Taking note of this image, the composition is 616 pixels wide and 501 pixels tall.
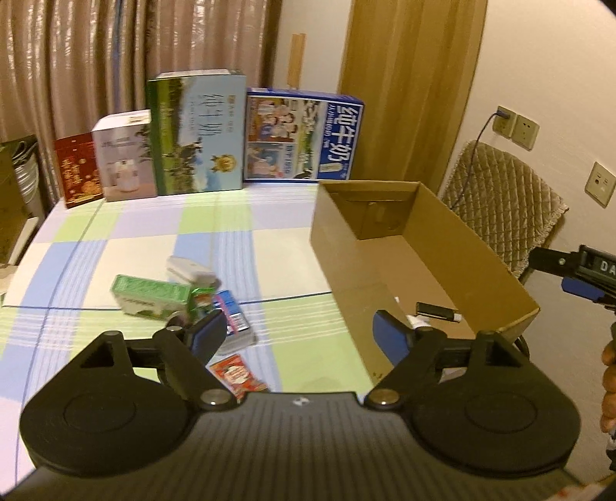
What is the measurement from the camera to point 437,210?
476 mm

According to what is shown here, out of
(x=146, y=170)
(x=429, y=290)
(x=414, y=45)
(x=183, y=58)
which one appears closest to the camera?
(x=429, y=290)

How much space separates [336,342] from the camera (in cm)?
37.7

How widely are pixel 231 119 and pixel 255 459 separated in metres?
0.601

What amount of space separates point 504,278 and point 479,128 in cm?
70.3

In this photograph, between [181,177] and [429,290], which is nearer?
[429,290]

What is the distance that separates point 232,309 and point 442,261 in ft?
1.200

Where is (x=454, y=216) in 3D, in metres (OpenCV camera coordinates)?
(0.259, -0.046, 0.433)

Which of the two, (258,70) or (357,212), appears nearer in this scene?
(357,212)

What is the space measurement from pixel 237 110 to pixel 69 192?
0.436 m

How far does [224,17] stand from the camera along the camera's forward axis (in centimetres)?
105.8

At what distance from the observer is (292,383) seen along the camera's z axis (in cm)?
32.1

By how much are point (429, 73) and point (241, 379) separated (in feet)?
2.996

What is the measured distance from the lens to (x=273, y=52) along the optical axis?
1232 mm

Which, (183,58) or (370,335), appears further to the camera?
(183,58)

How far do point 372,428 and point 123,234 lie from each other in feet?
1.875

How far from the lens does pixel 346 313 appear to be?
1.298 ft

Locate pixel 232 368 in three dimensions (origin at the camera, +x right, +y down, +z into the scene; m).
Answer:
(-0.080, 0.147, 0.313)

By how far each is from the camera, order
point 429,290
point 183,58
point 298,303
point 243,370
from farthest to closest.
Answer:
point 183,58, point 429,290, point 298,303, point 243,370

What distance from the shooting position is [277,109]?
1.952ft

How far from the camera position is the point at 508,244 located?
2.193ft

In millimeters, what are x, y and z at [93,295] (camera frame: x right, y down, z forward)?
(-331, 81, 368)

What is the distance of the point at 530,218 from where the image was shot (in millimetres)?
595
